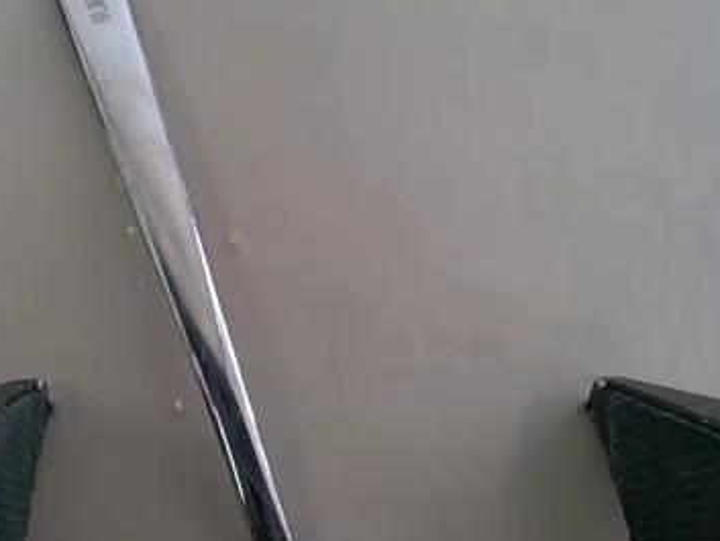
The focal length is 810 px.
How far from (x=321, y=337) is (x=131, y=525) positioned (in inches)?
1.31

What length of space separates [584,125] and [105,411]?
0.076 meters

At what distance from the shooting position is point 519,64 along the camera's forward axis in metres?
0.121

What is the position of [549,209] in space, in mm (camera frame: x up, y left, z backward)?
(8, -25, -115)

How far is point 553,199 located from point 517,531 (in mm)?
45

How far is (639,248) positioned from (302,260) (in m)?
0.045

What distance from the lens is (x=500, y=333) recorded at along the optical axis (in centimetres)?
10.8

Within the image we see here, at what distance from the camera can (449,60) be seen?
0.120m

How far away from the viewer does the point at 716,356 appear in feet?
0.365

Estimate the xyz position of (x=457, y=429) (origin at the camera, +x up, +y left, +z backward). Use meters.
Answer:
(-0.020, -0.012, -0.103)

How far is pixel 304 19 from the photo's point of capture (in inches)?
4.72

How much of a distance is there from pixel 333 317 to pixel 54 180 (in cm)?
4.2

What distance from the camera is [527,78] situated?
121 millimetres

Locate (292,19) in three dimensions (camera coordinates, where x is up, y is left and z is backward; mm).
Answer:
(36, 10, -120)

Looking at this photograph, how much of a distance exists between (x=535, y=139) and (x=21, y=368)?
76 millimetres

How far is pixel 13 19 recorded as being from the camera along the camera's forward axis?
0.116 metres

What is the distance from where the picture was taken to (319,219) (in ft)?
0.360

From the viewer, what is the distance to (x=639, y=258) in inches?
4.50

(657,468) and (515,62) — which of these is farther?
(515,62)
